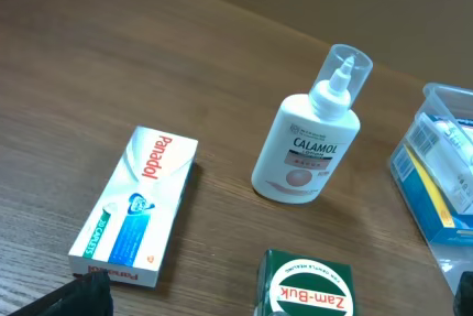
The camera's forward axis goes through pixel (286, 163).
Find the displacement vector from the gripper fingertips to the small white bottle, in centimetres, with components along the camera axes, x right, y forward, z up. (2.2, 15.6, 5.9)
